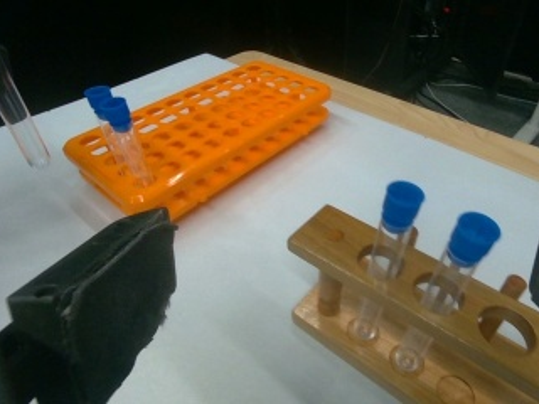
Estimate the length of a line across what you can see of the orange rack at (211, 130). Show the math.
Physical size ≈ 24.3 cm
Edge pixels: (99, 189), (329, 89)
Size in pixels = √((329 - 99)² + (189 - 89)²) = 251 px
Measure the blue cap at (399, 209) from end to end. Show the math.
Physical size ≈ 2.2 cm
Edge pixels: (392, 231), (408, 183)
Size in pixels = √((408 - 392)² + (231 - 183)²) = 51 px
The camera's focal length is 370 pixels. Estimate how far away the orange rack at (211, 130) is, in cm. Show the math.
Depth = focal length · physical size / size in pixels = 370 · 24.3 / 251 = 35.8 cm
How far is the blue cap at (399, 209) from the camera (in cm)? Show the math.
Depth = focal length · physical size / size in pixels = 370 · 2.2 / 51 = 16.0 cm
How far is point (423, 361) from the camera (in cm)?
20.6
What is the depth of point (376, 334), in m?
0.221
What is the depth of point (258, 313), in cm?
25.2
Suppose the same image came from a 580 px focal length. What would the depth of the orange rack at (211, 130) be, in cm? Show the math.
Depth = focal length · physical size / size in pixels = 580 · 24.3 / 251 = 56.2 cm
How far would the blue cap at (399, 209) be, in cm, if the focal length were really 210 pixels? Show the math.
Depth = focal length · physical size / size in pixels = 210 · 2.2 / 51 = 9.1 cm
